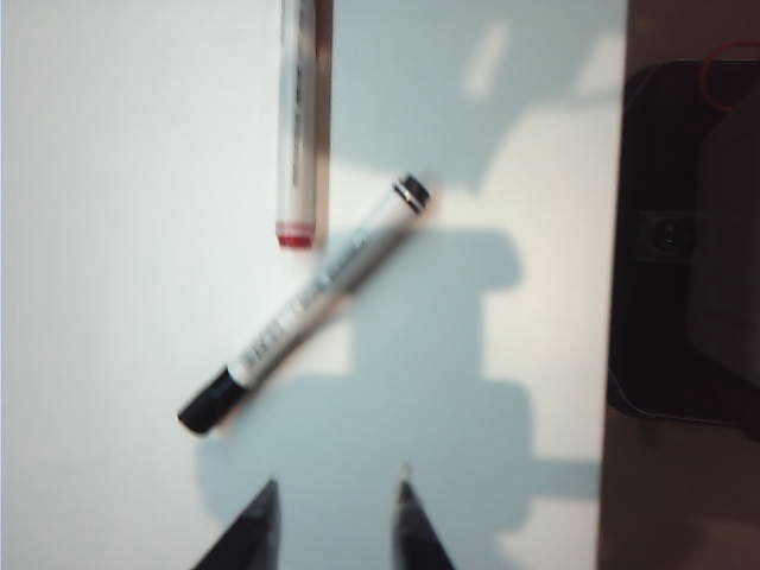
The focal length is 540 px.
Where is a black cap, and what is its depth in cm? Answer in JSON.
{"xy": [217, 398], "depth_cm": 23.3}
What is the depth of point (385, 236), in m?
0.220
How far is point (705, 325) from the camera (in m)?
0.723
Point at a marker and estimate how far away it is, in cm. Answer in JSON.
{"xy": [397, 210], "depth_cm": 21.7}
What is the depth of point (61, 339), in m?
0.263
